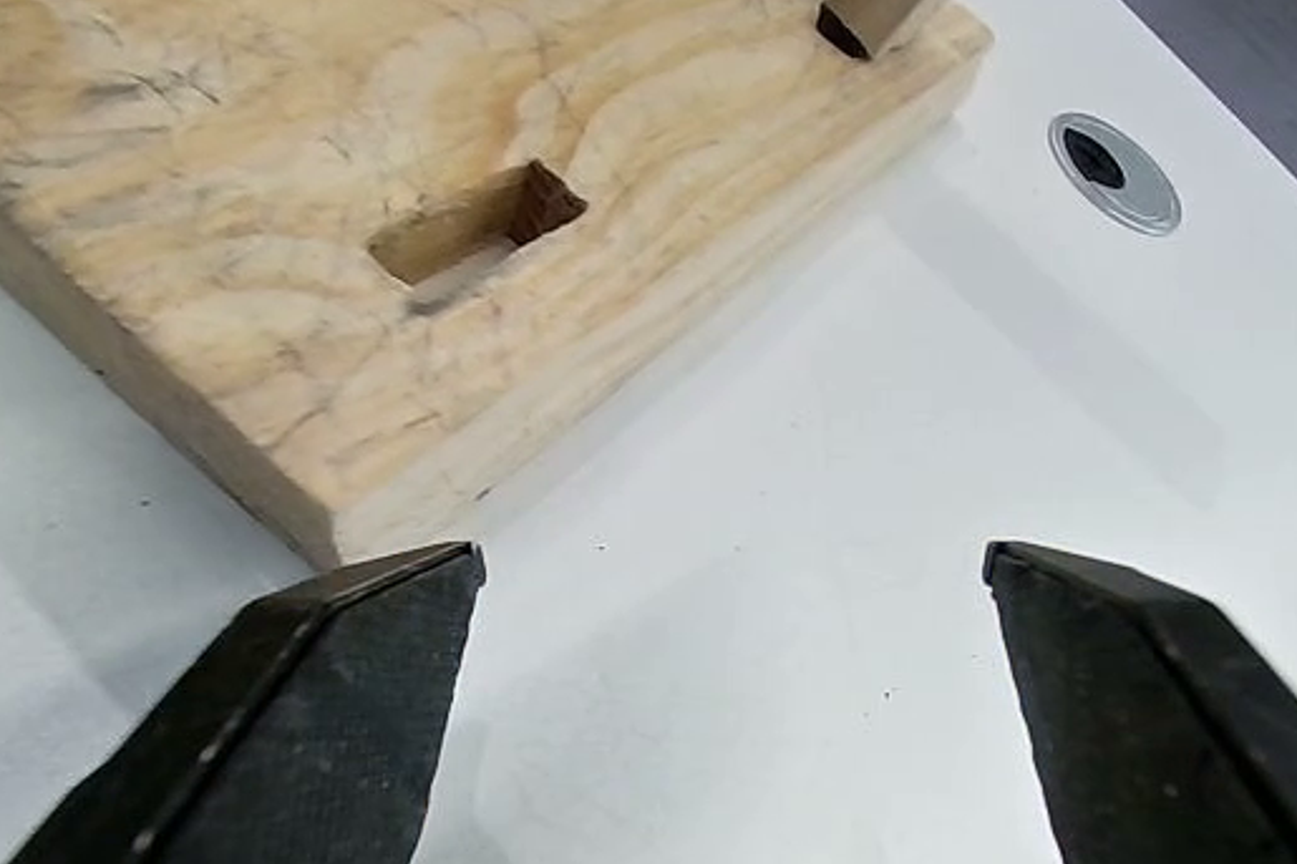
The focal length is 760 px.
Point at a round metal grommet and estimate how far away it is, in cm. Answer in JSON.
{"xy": [1106, 162], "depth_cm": 28.4}
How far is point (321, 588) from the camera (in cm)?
7.7
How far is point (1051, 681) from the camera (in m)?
0.08
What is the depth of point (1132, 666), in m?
0.07
